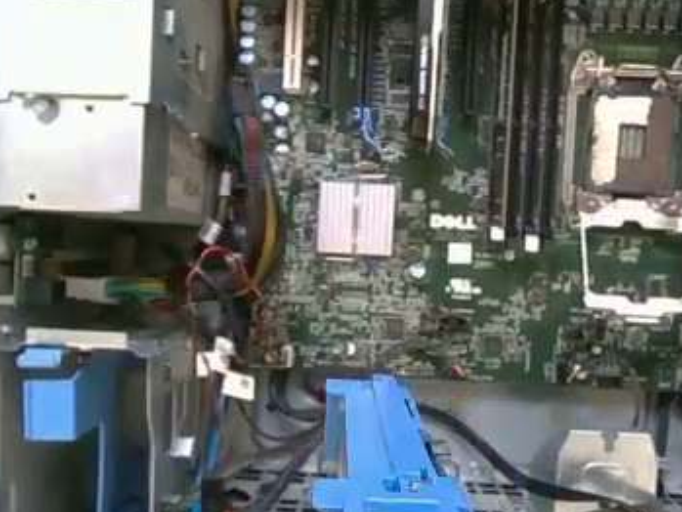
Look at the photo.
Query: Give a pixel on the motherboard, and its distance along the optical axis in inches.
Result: (481,128), 18 in
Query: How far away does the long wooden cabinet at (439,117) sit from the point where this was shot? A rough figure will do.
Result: This image doesn't seem to have a long wooden cabinet in it.
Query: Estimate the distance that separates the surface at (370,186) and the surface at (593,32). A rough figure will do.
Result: About 6 in.
